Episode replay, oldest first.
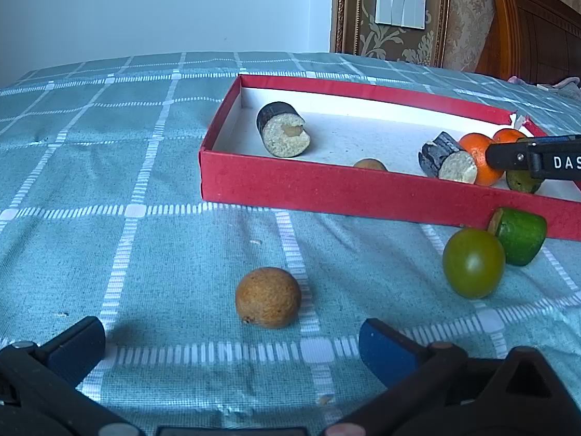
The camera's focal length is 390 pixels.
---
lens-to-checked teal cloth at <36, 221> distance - 22.2 cm
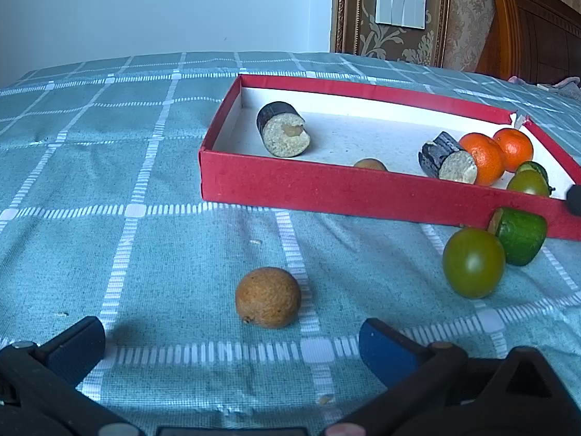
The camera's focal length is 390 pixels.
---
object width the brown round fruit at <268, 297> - 2.7 cm
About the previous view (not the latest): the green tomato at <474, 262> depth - 15.9 cm
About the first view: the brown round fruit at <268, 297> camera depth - 15.1 cm
